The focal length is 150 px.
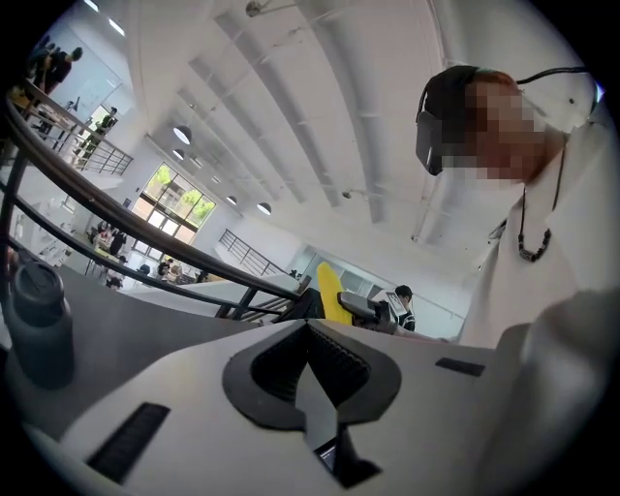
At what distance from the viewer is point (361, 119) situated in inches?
63.65

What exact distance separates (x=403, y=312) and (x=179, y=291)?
0.91 m

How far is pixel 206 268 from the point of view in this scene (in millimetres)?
646

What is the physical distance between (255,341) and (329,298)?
20.9 centimetres

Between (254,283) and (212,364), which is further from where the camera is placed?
(254,283)

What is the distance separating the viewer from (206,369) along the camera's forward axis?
4.5cm

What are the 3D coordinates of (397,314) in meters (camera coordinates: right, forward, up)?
(0.194, 0.274, -0.145)

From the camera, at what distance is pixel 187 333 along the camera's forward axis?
1.399ft

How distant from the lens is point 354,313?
0.800 feet

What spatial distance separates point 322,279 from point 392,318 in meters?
0.17

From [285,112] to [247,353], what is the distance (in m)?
3.13

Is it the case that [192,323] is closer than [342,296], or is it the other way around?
[342,296]

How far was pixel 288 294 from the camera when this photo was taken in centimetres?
125.1

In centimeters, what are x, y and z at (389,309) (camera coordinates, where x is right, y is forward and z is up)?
(16.9, 26.7, -12.7)

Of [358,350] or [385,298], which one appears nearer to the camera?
[358,350]

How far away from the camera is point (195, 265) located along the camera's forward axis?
0.60m

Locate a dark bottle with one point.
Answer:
(39,325)

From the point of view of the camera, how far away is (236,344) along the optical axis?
0.07m
